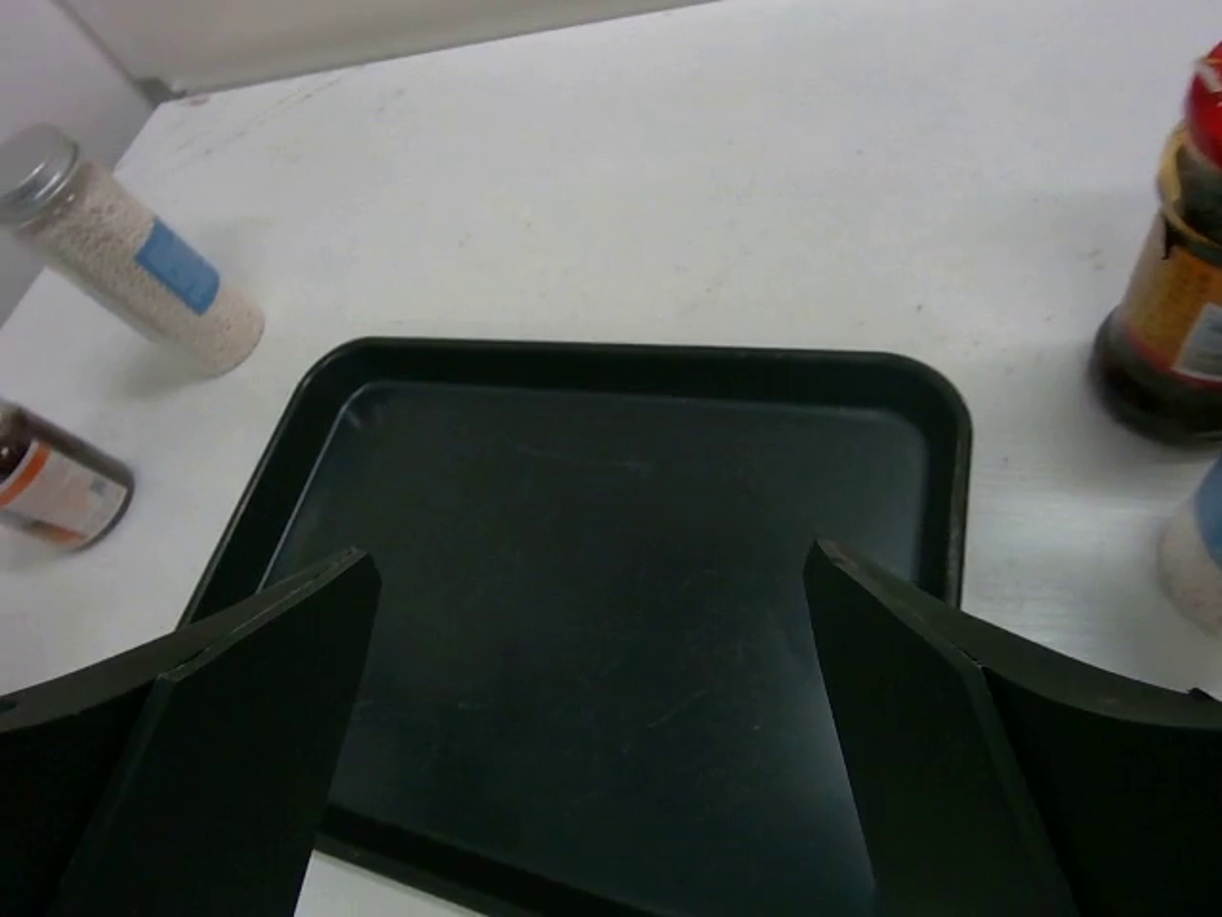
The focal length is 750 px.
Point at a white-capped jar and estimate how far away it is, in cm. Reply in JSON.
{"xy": [65, 205], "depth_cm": 37.4}
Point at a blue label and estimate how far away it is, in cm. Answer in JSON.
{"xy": [163, 256], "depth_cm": 42.1}
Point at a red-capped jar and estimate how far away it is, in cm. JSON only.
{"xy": [1156, 363], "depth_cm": 25.3}
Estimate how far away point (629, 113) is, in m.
0.48
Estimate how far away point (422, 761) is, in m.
0.31
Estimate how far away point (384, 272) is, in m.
0.48
